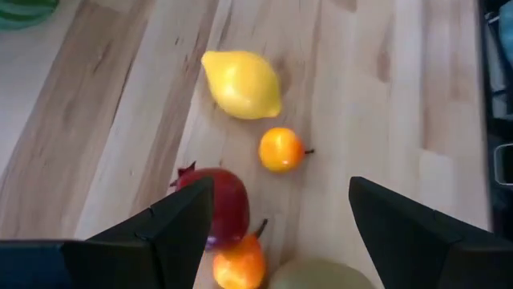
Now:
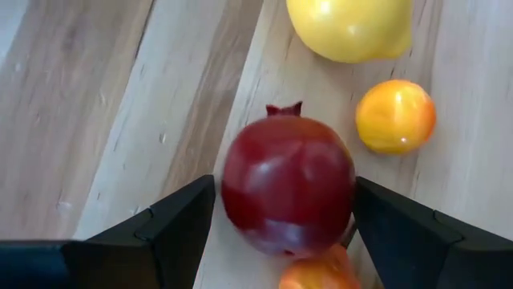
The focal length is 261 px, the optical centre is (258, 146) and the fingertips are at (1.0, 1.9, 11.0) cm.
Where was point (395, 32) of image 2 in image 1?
[271, 102]
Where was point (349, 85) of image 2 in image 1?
[254, 131]
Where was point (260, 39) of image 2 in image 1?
[195, 104]
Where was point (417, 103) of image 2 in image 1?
[289, 141]
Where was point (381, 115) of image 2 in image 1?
[270, 150]
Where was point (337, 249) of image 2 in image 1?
[249, 240]
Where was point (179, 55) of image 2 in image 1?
[142, 118]
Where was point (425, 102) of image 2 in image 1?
[294, 140]
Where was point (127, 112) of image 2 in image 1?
[108, 157]
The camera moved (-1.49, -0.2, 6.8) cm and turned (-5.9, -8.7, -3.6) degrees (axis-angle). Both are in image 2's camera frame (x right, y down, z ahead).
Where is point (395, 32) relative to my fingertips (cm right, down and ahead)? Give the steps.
In image 1: (271, 102)
Lens distortion: small
Corrected for the turn = (271, 102) rotated by (5.9, 8.7, 3.6) degrees = (316, 75)
Parallax in x = 316 - 395 = -79 px
Pixels from centre = 316 - 258 = 58 px
Depth = (focal length * move right - pixels from centre * move ahead) / parallax = (261 * (-1.49) - 58 * 6.8) / (-79) = (-388.89 - 394.4) / (-79) = -783.29 / (-79) = 9.9 cm
Right of the camera = (x - centre x) * depth / focal length = (395 - 258) * 9.9 / 261 = 5.2 cm
Down from the camera = (y - centre y) * depth / focal length = (32 - 146) * 9.9 / 261 = -4.3 cm
From the fingertips = (right, down, depth) - fingertips = (5.2, -4.3, 9.9) - (1.0, 1.9, 11.0) = (4.2, -6.2, -1.1) cm
Between the fingers? no
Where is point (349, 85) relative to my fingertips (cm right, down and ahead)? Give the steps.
In image 1: (254, 131)
Lens distortion: small
Corrected for the turn = (254, 131) rotated by (5.9, 8.7, 3.6) degrees = (296, 105)
Parallax in x = 296 - 349 = -53 px
Pixels from centre = 296 - 258 = 38 px
Depth = (focal length * move right - pixels from centre * move ahead) / parallax = (261 * (-1.49) - 38 * 6.8) / (-53) = (-388.89 - 258.4) / (-53) = -647.29 / (-53) = 12.2 cm
Right of the camera = (x - centre x) * depth / focal length = (349 - 258) * 12.2 / 261 = 4.3 cm
Down from the camera = (y - centre y) * depth / focal length = (85 - 146) * 12.2 / 261 = -2.9 cm
From the fingertips = (right, down, depth) - fingertips = (4.3, -2.9, 12.2) - (1.0, 1.9, 11.0) = (3.3, -4.8, 1.2) cm
Between the fingers? no
